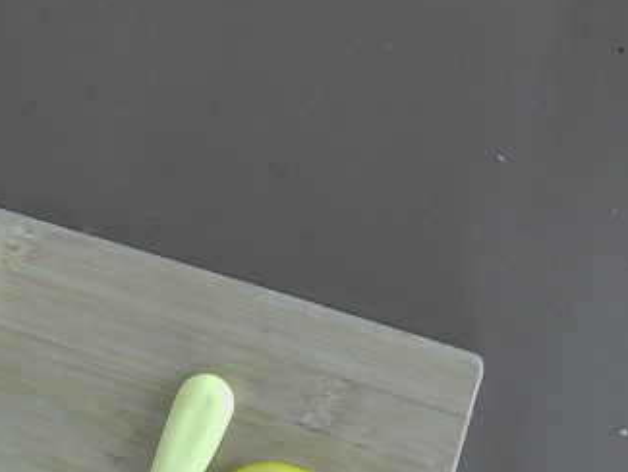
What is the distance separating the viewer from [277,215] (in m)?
0.356

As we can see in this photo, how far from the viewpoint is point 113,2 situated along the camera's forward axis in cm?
35.8

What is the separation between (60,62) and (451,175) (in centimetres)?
16.5

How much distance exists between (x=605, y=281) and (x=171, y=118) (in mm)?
181

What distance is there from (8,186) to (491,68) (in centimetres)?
20.3

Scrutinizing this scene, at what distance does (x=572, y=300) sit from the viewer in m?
0.340

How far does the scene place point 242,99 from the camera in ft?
1.157

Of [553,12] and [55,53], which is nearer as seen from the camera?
[553,12]

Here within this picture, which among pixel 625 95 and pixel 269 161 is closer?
pixel 625 95

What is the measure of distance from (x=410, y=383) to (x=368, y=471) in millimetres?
37

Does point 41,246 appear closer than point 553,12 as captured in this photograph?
No

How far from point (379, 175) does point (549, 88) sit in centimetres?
7.3

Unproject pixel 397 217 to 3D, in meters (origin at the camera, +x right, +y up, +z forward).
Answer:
(0.032, 0.007, 0.348)

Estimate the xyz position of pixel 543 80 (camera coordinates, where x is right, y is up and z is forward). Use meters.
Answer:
(0.087, 0.059, 0.332)

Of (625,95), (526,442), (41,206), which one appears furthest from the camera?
(41,206)

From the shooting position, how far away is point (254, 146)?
35.4cm

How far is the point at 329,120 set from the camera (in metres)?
0.348

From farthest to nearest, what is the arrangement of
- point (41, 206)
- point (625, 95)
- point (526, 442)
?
1. point (41, 206)
2. point (526, 442)
3. point (625, 95)

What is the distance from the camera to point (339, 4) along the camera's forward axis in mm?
342

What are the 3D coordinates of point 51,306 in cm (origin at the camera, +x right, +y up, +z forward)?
(-10.3, -2.7, 35.9)

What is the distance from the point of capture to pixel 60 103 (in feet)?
1.202

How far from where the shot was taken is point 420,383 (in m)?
0.338

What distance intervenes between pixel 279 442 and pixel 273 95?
0.133 m
